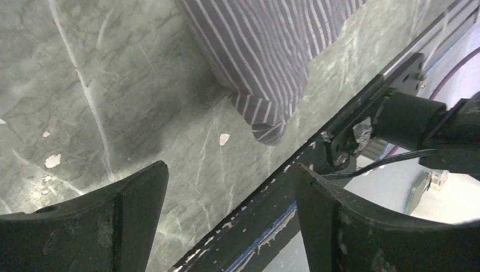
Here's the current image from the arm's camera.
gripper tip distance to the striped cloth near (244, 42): 7 cm
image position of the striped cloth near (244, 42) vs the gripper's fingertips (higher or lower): higher
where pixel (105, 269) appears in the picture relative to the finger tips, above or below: below
